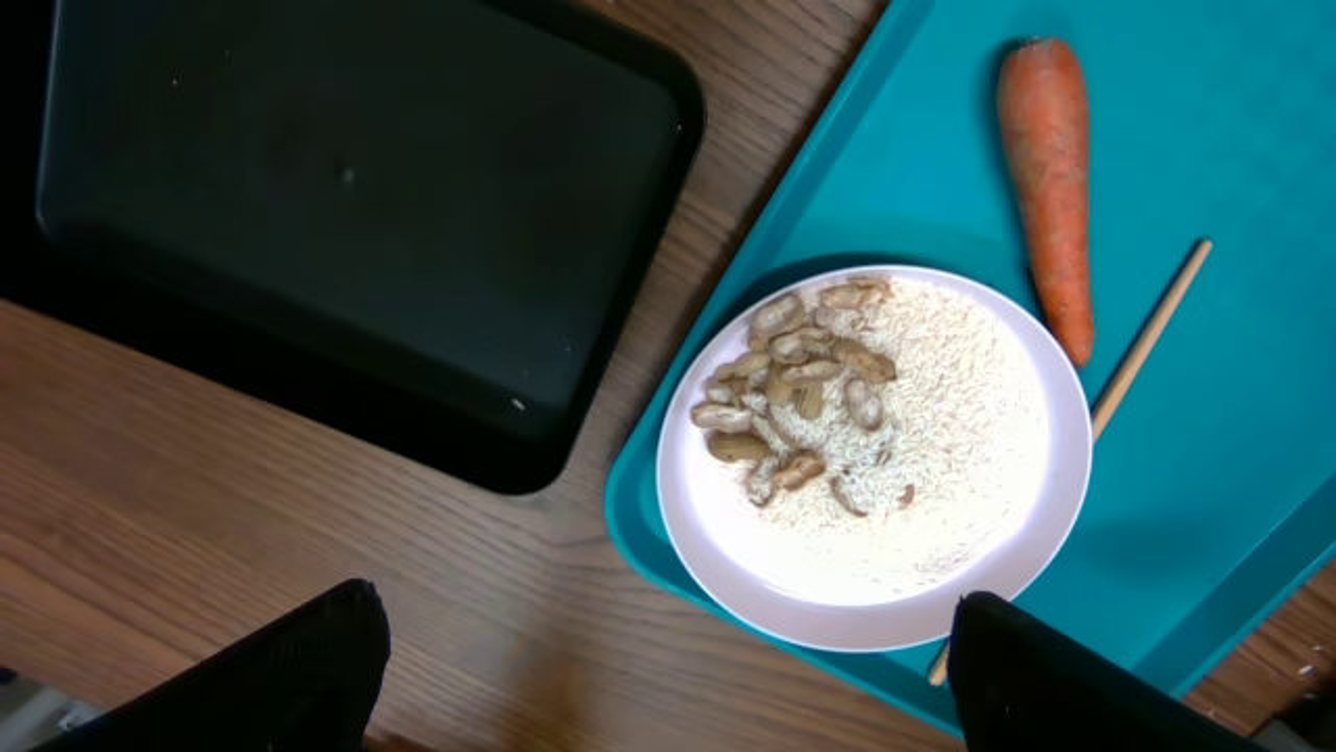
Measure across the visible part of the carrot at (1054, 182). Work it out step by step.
Real size ≈ 12.9 cm
Edge pixels: (1031, 43), (1085, 365)
Size in pixels = sqrt((1085 - 1031)^2 + (365 - 43)^2) = 326 px
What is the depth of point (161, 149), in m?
0.28
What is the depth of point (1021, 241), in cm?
27.8
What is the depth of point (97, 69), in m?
0.27
